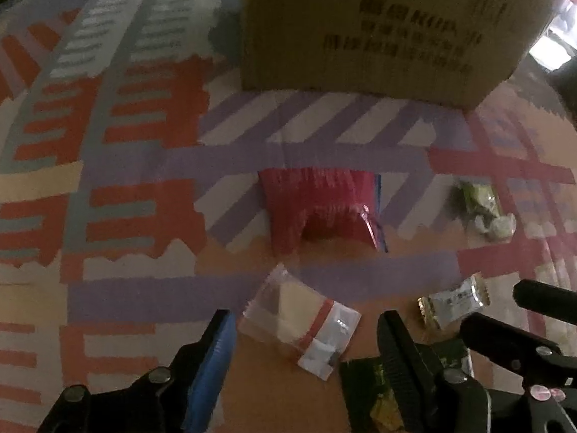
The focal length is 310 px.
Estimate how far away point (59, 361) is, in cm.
13.0
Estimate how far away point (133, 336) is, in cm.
14.7
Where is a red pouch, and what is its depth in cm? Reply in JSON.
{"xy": [311, 202], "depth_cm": 16.4}
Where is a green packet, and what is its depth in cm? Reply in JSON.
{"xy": [372, 408], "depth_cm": 15.3}
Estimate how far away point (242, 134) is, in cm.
20.2
